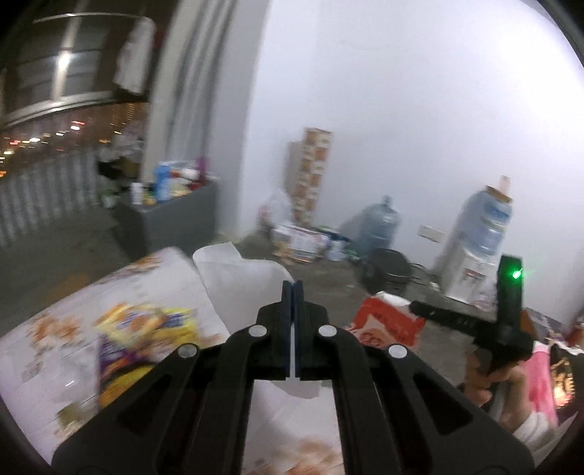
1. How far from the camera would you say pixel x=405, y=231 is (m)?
approximately 1.561 meters
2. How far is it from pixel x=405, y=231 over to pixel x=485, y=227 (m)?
approximately 0.633 meters
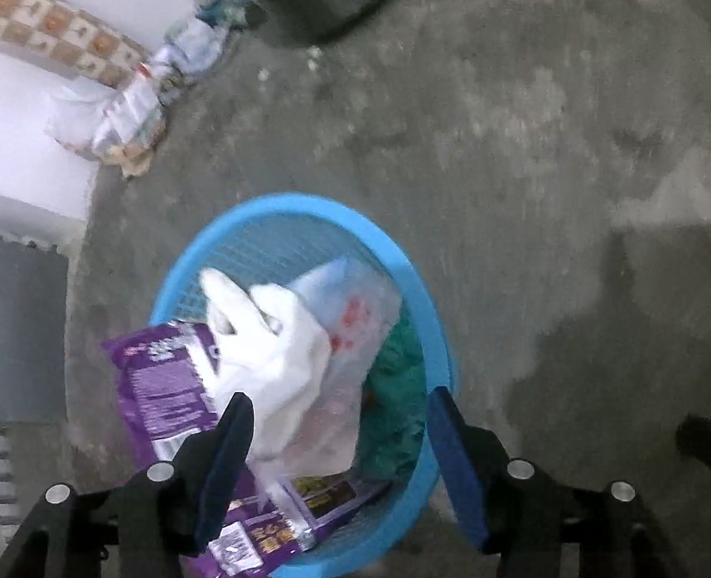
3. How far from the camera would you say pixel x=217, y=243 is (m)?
approximately 0.267 meters
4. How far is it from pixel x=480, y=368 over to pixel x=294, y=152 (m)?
approximately 0.413 meters
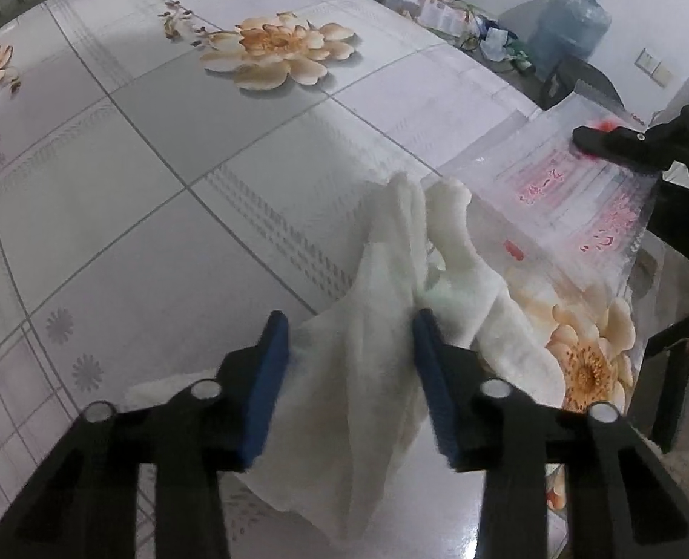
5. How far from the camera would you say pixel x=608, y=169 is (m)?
approximately 0.161 meters
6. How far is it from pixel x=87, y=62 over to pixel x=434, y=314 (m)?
approximately 0.278 meters
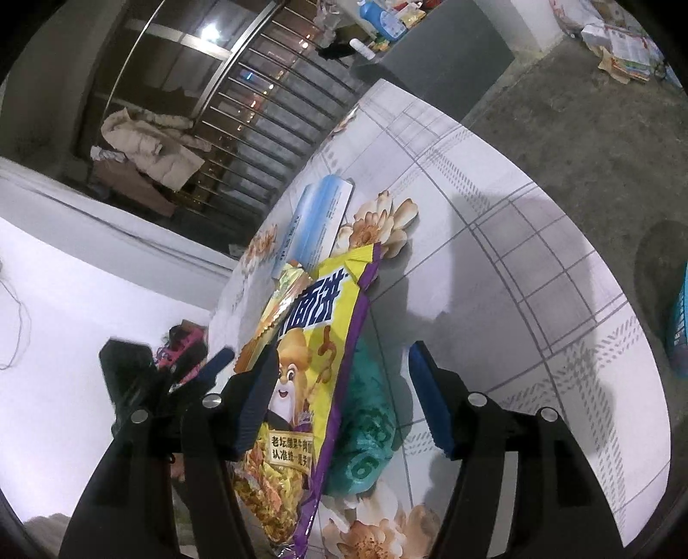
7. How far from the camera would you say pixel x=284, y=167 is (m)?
approximately 2.367 meters
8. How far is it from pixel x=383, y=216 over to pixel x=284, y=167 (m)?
approximately 2.459 meters
